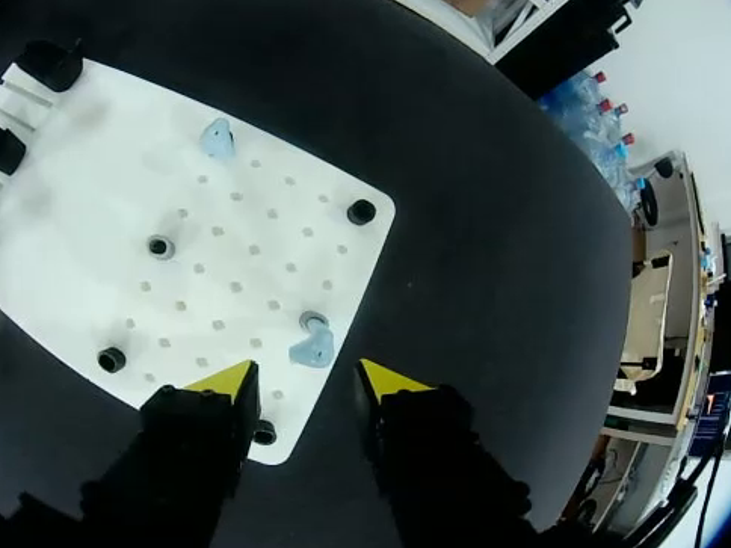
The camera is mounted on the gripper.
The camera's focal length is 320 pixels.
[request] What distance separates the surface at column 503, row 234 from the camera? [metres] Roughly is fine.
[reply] 0.22
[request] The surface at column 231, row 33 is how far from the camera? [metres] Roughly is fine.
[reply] 0.15
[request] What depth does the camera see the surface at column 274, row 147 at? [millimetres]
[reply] 152
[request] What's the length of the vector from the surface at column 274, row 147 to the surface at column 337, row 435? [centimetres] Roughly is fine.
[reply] 16
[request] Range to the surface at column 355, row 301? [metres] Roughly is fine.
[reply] 0.16
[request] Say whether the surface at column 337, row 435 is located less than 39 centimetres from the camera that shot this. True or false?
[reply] True.
